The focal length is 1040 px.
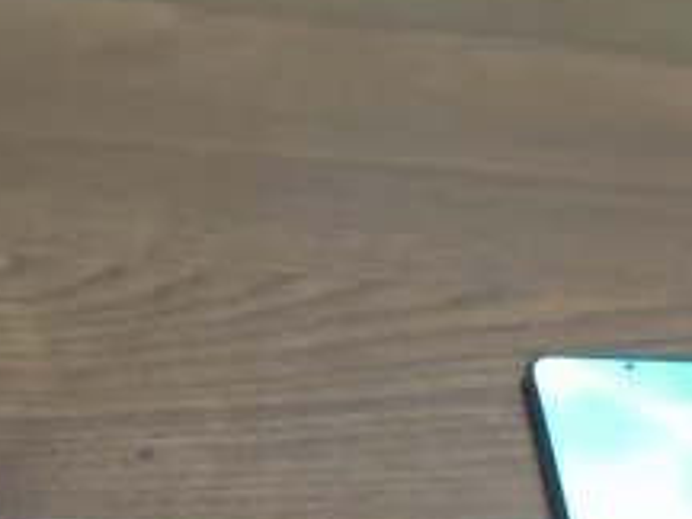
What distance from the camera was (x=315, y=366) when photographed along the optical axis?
0.362m

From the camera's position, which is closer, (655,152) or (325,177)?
(325,177)

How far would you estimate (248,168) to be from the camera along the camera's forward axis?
463 mm

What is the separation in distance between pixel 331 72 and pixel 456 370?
0.760 ft

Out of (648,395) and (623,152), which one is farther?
(623,152)

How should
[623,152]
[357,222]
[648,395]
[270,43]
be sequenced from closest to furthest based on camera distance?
[648,395] → [357,222] → [623,152] → [270,43]

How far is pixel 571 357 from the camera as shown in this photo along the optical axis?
378 mm

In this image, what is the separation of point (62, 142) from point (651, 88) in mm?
320

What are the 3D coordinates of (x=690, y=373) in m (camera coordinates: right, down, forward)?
(0.123, 0.041, 0.364)

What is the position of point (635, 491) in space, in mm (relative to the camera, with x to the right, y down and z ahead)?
(89, 71, 318)

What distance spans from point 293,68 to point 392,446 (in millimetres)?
267

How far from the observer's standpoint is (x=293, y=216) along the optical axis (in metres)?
0.436

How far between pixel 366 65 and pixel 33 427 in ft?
0.969

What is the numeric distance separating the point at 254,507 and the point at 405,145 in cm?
22.7

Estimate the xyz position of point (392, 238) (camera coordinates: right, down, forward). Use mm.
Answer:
(20, -9, 429)

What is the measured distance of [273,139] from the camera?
0.484 meters

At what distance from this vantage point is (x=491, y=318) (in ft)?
1.283

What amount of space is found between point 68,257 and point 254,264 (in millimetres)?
67

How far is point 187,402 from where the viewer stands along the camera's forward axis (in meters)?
0.344

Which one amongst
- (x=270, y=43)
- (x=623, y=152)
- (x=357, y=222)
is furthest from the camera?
(x=270, y=43)

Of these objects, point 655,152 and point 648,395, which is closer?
point 648,395

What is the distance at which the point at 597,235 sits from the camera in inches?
17.57

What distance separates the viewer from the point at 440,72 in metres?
0.562
